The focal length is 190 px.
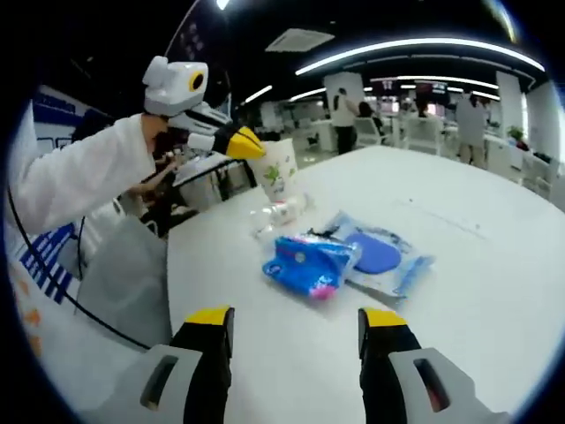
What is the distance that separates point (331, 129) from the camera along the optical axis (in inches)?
138.22

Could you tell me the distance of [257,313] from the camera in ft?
0.820

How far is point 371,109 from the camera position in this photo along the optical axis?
2.220m

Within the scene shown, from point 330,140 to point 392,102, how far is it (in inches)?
61.76

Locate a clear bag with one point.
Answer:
[387, 256]

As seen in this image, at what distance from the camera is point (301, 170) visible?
2.580 feet

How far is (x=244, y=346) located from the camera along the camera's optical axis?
0.203 meters

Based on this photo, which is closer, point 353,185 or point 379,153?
point 353,185

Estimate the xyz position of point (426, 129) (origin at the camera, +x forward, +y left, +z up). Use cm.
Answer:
(156.1, -157.0, 106.0)

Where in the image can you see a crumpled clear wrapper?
[275, 215]

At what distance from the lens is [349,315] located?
0.715ft

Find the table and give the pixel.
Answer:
[494,300]

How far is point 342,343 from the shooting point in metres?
0.186

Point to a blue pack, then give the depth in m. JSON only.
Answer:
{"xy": [307, 262], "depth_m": 0.280}

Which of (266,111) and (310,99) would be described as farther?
(266,111)

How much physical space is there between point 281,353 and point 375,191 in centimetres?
47.2

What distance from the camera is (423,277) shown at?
22.9 cm

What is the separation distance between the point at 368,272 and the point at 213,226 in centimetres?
43.8

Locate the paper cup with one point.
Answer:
(275, 170)

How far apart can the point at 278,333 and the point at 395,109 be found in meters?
3.771

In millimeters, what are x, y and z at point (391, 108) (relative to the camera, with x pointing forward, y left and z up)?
(2636, -1841, 2074)

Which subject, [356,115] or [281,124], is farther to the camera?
[281,124]
